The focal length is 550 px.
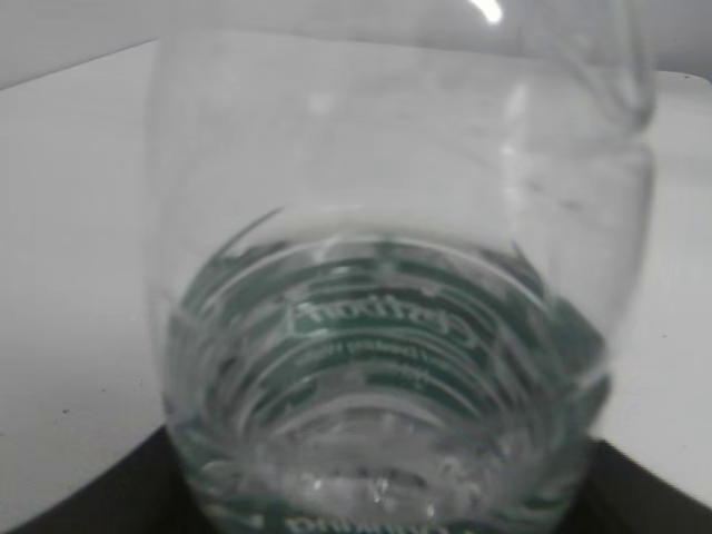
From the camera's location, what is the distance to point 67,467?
0.159 m

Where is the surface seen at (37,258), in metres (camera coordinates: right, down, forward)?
(-0.142, 0.004, 0.247)

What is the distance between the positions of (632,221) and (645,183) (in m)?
0.059

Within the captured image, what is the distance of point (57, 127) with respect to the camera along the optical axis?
0.378m

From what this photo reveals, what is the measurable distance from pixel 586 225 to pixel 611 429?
0.145 metres

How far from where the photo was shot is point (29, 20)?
45.0cm

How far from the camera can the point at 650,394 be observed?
198mm

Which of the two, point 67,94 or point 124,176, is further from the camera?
point 67,94

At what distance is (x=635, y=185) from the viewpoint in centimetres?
34.8

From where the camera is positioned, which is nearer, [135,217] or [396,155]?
[135,217]

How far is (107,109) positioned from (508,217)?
30.5 cm

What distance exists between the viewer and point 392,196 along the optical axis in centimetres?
32.0

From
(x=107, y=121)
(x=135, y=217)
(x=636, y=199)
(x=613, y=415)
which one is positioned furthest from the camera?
(x=107, y=121)

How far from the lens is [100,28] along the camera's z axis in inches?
20.79

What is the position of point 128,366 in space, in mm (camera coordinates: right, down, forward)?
(-80, 41, 194)

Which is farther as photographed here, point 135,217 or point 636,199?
point 636,199

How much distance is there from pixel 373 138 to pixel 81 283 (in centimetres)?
22.0

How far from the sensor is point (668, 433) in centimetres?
18.3

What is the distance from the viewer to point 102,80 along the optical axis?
0.473 m

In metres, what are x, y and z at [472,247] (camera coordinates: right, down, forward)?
(0.059, -0.001, 0.276)

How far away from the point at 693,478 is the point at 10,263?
0.895 ft

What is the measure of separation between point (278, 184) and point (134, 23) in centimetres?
36.6

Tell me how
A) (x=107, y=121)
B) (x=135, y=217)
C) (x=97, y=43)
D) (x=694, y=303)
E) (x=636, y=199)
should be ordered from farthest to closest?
(x=97, y=43) > (x=107, y=121) > (x=636, y=199) > (x=135, y=217) > (x=694, y=303)
